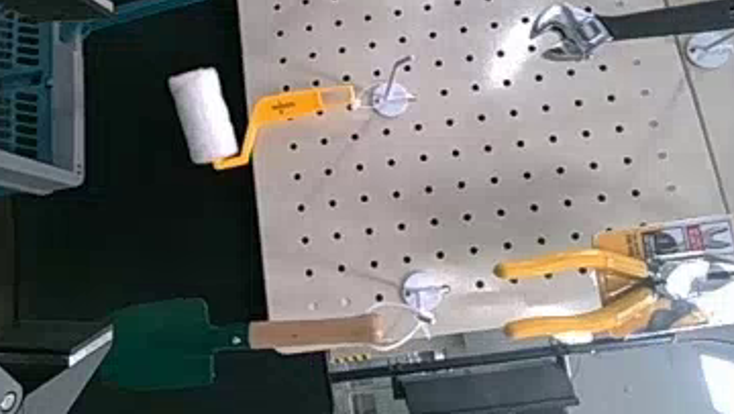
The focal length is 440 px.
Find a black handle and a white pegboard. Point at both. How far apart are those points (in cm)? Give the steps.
Black handle: pixel (710, 15), depth ≈ 30.4 cm
White pegboard: pixel (539, 151), depth ≈ 38.9 cm
Offset in the image plane ≈ 12.0 cm
Depth offset = 38.9 - 30.4 = 8.5 cm
Total distance = √(offset in the image plane² + depth offset²) = √(12.0² + 8.5²) = 14.7 cm
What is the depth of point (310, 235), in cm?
39.6
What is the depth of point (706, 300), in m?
0.284
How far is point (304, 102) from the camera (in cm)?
39.7
